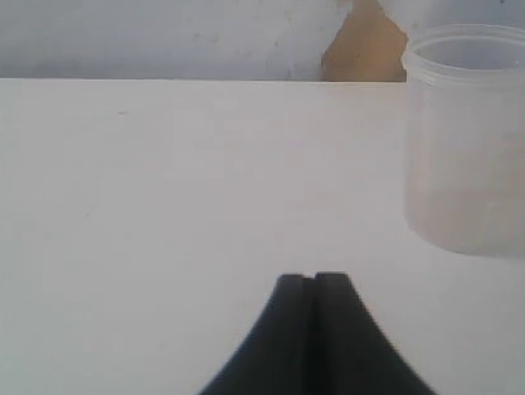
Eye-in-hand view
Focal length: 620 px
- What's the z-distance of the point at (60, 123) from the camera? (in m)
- Around 0.666 m
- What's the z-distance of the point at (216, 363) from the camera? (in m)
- Around 0.375 m
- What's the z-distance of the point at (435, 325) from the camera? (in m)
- Around 0.387 m
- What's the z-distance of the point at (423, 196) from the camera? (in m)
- Around 0.441 m
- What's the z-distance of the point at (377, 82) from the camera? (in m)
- Around 0.724 m
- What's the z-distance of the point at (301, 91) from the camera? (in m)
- Around 0.711 m
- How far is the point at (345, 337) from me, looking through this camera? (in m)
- Around 0.092 m
